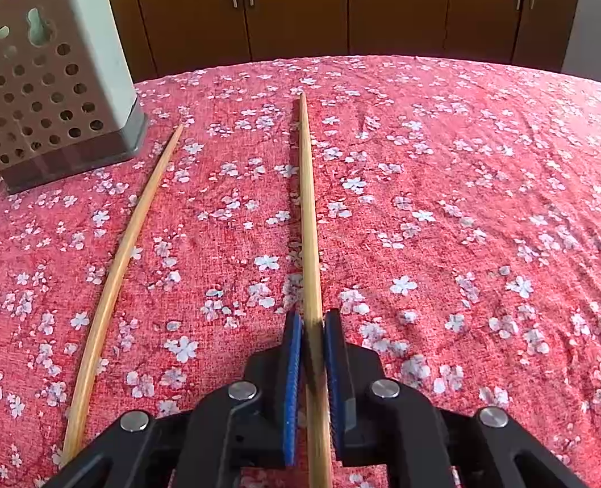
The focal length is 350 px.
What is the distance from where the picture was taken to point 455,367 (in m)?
0.116

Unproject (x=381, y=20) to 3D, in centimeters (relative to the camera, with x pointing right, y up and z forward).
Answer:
(30.4, 85.5, 112.2)

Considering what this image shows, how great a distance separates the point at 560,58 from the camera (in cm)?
121.6

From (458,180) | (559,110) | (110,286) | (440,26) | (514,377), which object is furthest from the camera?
(440,26)

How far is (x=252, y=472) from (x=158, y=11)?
4.466ft

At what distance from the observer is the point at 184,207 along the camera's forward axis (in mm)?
179

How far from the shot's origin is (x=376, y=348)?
0.409 feet

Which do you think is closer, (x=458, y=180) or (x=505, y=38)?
(x=458, y=180)

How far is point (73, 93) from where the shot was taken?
0.167m

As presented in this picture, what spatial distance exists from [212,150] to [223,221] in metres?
0.064

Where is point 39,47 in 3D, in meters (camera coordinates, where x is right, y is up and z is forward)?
(-0.151, 0.110, 0.135)

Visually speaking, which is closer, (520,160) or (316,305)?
(316,305)

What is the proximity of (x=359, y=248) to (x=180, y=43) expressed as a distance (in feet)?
4.260

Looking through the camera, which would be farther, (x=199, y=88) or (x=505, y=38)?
(x=505, y=38)

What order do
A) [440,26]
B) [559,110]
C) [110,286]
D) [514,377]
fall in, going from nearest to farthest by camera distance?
[514,377]
[110,286]
[559,110]
[440,26]

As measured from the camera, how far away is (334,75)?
26.8 centimetres

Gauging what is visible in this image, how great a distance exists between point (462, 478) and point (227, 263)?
0.124 m

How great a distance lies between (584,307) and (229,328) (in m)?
0.160

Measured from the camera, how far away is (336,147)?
0.203 m

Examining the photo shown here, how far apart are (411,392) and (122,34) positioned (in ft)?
4.669

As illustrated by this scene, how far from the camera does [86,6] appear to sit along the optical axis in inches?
5.22

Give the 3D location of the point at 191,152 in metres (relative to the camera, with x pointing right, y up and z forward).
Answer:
(-0.069, 0.057, 0.209)

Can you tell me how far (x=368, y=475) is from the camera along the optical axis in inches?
3.74
